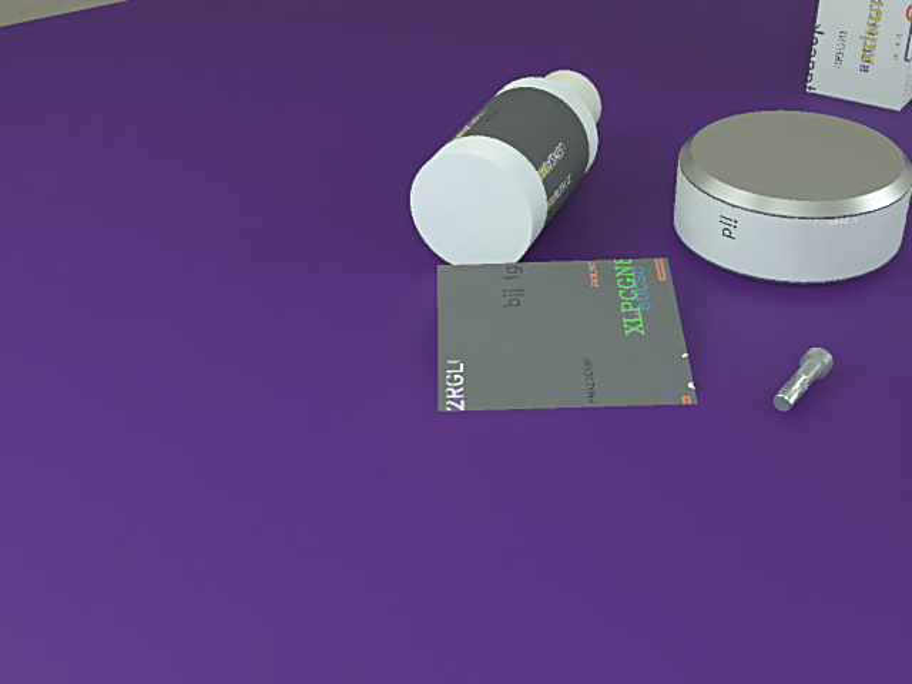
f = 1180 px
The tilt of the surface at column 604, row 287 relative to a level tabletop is 11°.
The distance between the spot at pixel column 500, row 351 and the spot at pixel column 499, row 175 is 66 mm.
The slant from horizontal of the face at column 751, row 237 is 90°.
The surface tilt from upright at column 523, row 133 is 65°.
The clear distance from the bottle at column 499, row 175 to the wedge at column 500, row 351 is 8 mm.
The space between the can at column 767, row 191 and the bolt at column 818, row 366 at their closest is 45 mm.
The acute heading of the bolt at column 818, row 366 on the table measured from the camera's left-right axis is 52°.
